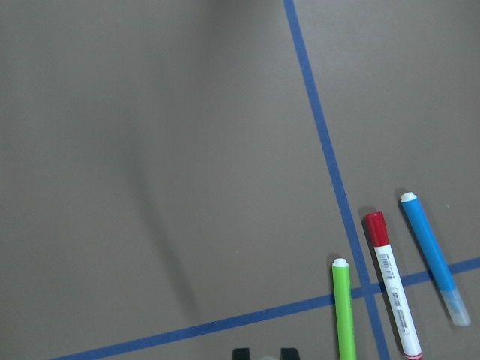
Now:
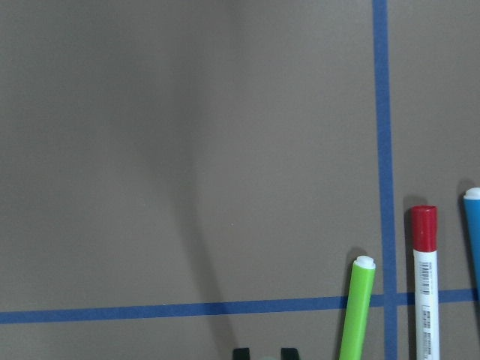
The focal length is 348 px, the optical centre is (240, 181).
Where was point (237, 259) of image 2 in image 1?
[244, 278]
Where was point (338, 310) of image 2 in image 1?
[329, 306]
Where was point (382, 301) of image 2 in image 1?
[362, 292]
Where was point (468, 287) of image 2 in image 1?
[423, 270]
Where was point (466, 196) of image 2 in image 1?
[402, 200]
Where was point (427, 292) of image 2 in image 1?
[391, 277]
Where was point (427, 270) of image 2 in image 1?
[386, 260]
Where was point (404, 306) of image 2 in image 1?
[379, 293]
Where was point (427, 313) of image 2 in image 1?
[395, 293]
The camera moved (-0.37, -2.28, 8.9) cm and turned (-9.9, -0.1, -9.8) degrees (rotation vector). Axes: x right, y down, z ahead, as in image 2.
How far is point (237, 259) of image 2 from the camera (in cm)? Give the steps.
Match in image 1: (244, 278)
Lens distortion: small
Without the rotation = (244, 278) rotated by (9.9, 0.1, 9.8) degrees = (233, 215)
Shift in y = 215 − 259 = -44 px
Pixels from centre = 215 − 181 = 34 px
Depth = (focal length × move down − pixels from centre × move ahead) ÷ shift = (348 × (-2.28) − 34 × 8.9) ÷ (-44) = (-793.44 − 302.6) ÷ (-44) = -1096.04 ÷ (-44) = 24.9 cm
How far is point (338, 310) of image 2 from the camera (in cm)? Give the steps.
Match in image 1: (329, 306)
Lens distortion: small
Without the rotation = (329, 306) rotated by (9.9, 0.1, 9.8) degrees = (309, 254)
Shift in y = 254 − 310 = -56 px
Pixels from centre = 254 − 181 = 73 px
Depth = (focal length × move down − pixels from centre × move ahead) ÷ shift = (348 × (-2.28) − 73 × 8.9) ÷ (-56) = (-793.44 − 649.7) ÷ (-56) = -1443.14 ÷ (-56) = 25.8 cm
